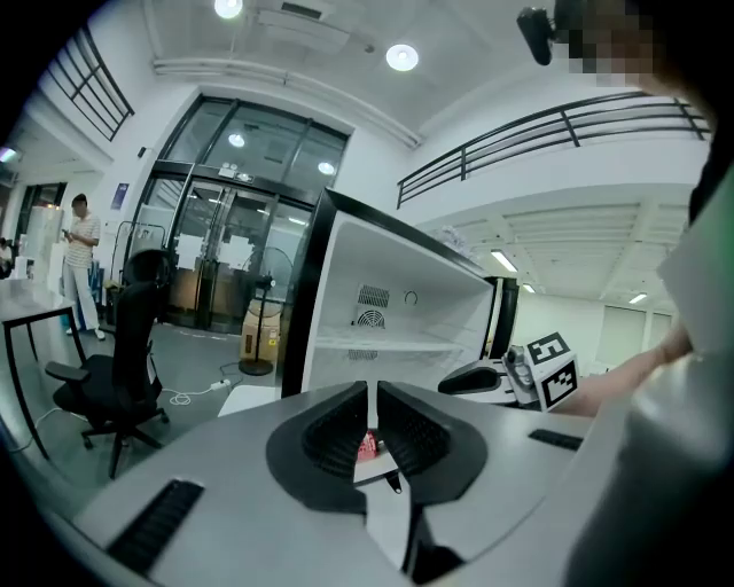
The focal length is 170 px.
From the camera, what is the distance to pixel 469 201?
1817 mm

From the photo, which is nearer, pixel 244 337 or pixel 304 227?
pixel 244 337

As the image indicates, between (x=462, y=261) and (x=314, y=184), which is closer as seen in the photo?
(x=462, y=261)

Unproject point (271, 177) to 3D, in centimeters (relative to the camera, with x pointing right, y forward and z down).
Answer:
(-175.1, 251.4, -211.2)

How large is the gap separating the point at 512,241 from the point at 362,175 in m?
2.980

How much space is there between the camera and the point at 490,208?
1.647 meters

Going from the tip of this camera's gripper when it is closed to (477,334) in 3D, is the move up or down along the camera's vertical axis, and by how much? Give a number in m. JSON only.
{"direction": "down", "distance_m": 0.041}

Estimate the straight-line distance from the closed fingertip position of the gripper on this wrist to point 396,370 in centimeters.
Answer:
43.5

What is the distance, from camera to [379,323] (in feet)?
1.475

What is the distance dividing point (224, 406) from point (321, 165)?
3.882 metres

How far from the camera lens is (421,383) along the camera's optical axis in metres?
0.473

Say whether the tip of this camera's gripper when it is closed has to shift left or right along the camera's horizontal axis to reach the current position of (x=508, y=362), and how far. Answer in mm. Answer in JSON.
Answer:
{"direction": "right", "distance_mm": 198}

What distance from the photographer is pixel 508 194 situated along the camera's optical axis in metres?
1.385

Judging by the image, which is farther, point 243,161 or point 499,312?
point 243,161

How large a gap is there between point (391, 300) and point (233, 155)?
3.963 m

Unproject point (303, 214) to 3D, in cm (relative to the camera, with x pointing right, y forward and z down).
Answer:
(-120.3, 290.4, -146.5)

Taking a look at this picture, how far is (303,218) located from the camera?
9.567 ft

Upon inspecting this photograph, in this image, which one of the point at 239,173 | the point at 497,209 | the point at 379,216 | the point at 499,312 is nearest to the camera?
the point at 379,216

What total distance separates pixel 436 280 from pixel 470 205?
2.064m

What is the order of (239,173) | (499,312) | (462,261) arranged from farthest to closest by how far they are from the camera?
(239,173) > (499,312) > (462,261)

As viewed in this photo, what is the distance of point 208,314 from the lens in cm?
228.0

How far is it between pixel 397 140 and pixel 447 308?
4560 millimetres

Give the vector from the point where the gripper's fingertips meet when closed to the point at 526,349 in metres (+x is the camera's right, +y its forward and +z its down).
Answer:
(0.211, 0.075, 0.022)

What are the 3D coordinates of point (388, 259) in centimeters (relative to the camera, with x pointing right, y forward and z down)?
(3.4, 30.2, -6.2)

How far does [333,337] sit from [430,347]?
0.195 meters

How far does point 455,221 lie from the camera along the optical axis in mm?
2190

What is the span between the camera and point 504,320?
1.090 feet
